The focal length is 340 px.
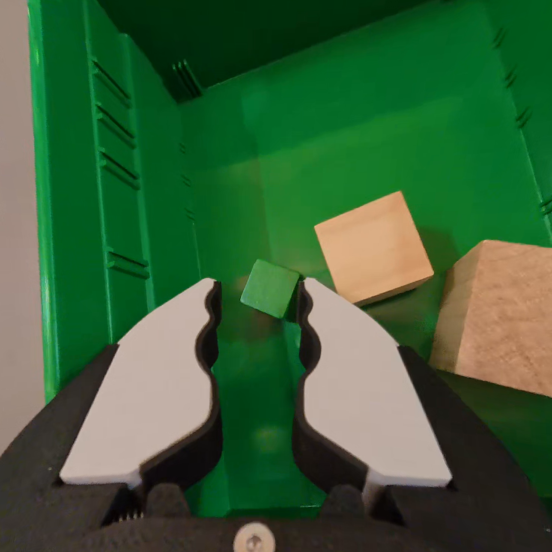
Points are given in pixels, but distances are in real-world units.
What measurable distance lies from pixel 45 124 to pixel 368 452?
0.155 meters

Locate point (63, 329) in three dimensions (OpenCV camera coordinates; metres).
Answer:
(-0.074, 0.019, 0.114)

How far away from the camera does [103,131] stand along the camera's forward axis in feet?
0.531

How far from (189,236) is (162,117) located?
7.3cm

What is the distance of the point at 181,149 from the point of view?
230mm

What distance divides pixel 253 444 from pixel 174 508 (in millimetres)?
144

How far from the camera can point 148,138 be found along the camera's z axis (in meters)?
0.197

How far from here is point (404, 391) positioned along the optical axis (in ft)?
0.256

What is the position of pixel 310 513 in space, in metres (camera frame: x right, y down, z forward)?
(0.017, 0.124, 0.166)

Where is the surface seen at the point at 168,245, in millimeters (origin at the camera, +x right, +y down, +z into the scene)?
(-59, -14, 189)

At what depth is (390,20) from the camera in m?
0.218

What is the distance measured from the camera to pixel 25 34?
0.306 m

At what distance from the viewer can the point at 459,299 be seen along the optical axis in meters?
0.144

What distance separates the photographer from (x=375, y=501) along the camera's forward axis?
6.1 cm

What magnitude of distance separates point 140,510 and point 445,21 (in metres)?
0.263

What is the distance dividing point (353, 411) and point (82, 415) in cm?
5.9

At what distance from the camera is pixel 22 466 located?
5.9 centimetres
